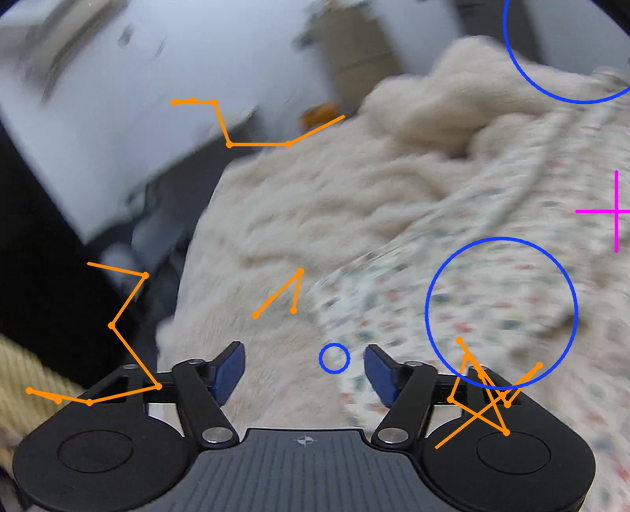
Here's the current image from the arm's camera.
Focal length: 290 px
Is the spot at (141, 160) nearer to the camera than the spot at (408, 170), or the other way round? The spot at (408, 170).
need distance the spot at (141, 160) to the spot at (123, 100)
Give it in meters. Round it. 0.5m.
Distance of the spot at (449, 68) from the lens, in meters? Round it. 0.5m.
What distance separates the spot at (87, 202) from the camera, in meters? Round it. 1.6m.
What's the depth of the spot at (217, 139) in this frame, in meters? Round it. 1.5m.
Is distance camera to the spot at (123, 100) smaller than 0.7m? No.
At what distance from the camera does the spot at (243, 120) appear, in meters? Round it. 1.5m.
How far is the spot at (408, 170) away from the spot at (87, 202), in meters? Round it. 2.1m.
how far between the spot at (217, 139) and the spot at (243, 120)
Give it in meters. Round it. 0.2m.
